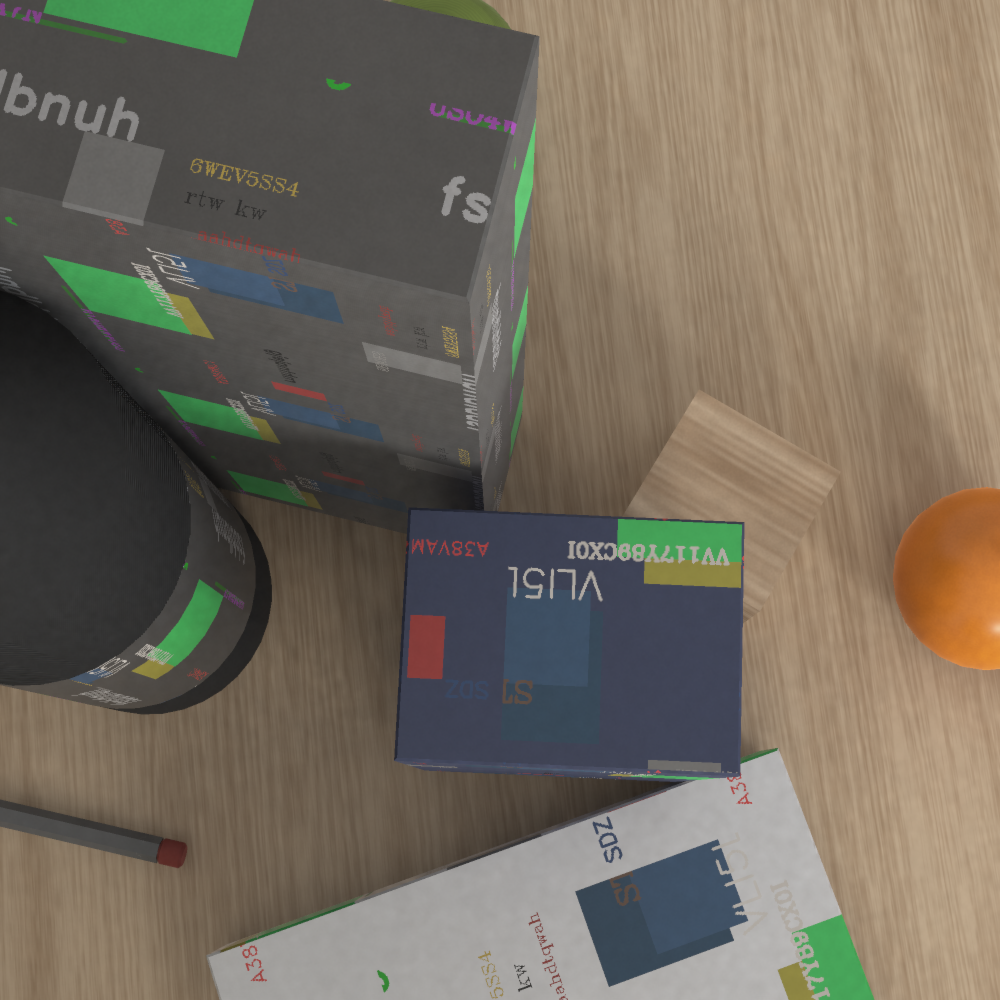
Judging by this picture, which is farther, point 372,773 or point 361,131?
point 372,773

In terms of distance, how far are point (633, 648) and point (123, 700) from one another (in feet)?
0.594

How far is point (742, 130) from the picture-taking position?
62.0 cm

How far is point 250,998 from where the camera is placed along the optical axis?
520mm

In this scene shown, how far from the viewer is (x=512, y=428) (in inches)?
21.65

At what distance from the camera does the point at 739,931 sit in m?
0.523

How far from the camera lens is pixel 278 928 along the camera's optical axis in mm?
532

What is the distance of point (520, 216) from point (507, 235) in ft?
0.079

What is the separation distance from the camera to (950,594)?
20.98 inches

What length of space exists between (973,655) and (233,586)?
9.87 inches

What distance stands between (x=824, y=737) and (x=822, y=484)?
0.329ft

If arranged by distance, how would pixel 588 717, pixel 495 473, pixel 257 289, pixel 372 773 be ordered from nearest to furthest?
pixel 257 289 → pixel 588 717 → pixel 495 473 → pixel 372 773

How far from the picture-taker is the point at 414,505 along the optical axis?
522 mm

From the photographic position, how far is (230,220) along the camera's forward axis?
0.956ft

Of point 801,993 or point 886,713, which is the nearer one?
point 801,993

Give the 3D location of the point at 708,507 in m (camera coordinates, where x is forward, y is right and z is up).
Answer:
(0.536, 0.071, -0.003)

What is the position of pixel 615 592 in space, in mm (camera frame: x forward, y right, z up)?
(420, 31, -25)
